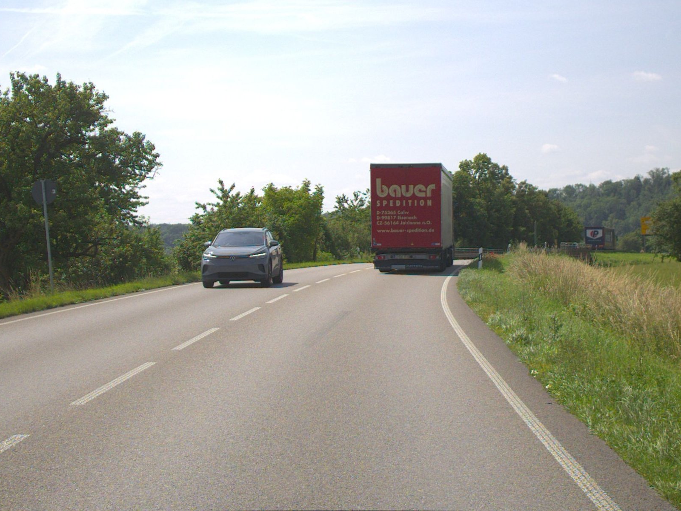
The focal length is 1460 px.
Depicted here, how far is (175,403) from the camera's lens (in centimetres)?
1265

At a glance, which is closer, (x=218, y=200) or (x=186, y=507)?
(x=186, y=507)

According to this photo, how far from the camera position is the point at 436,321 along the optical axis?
24.0 m

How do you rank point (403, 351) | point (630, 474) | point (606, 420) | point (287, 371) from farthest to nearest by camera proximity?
point (403, 351) > point (287, 371) > point (606, 420) > point (630, 474)

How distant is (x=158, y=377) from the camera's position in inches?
580

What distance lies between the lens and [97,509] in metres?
7.84

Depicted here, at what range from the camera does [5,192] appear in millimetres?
49022

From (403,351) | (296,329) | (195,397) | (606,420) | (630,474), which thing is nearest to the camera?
(630,474)

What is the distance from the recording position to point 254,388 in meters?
13.9

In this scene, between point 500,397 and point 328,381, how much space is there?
1.99 meters

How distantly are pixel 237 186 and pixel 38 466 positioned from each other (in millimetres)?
65057

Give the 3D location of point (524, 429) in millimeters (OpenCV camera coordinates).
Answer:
(1406, 1320, 11173)

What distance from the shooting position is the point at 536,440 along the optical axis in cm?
1060

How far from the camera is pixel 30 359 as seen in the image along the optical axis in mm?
16932

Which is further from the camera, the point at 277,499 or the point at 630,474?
the point at 630,474

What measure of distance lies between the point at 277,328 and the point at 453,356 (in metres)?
5.02

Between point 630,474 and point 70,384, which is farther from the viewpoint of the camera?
point 70,384

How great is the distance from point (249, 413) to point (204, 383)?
8.02 ft

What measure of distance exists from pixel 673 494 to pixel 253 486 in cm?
241

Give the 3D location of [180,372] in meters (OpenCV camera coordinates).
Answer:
(-1.67, 1.22, 15.23)

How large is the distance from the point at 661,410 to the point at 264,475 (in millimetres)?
3806

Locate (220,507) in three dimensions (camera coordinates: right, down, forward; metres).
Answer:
(-0.65, 1.36, 7.92)

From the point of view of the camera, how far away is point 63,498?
8.15m
